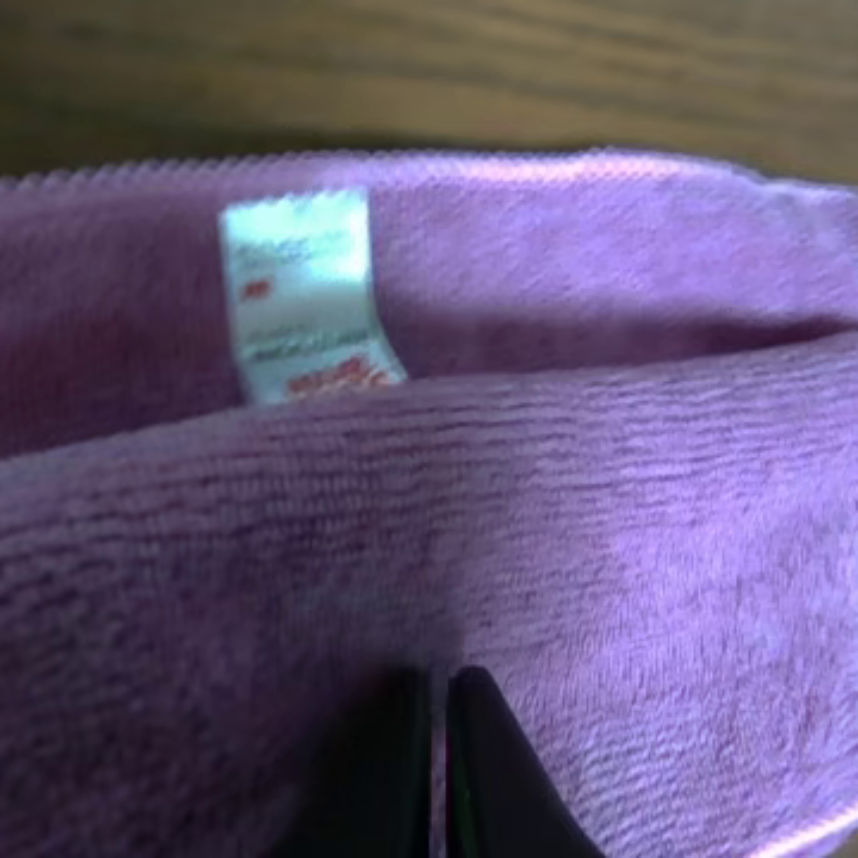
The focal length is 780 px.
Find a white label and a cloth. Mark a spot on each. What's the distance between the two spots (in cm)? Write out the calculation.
White label: at (308, 334), depth ≈ 10.4 cm
Cloth: at (799, 563), depth ≈ 12.5 cm
Offset in the image plane ≈ 8.3 cm
Depth offset = 12.5 - 10.4 = 2.1 cm
Total distance = sqrt(offset in the image plane^2 + depth offset^2) = sqrt(8.3^2 + 2.1^2) = 8.6 cm
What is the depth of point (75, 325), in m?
0.091
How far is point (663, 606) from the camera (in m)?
0.109
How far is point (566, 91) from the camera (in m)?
0.139
